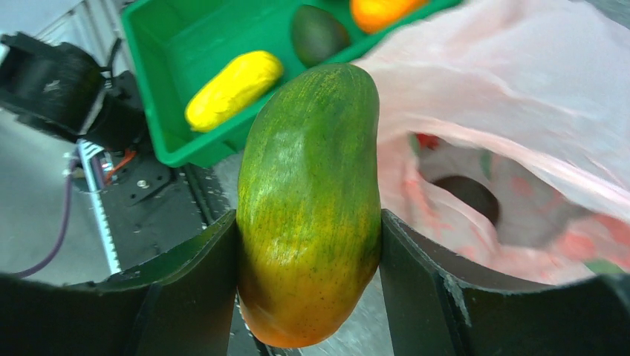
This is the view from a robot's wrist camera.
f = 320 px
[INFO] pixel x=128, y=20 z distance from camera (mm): 399
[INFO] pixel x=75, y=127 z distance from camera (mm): 308
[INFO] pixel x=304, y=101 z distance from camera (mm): 118
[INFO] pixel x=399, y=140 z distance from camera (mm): 226
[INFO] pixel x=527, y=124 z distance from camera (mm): 165
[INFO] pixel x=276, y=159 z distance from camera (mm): 113
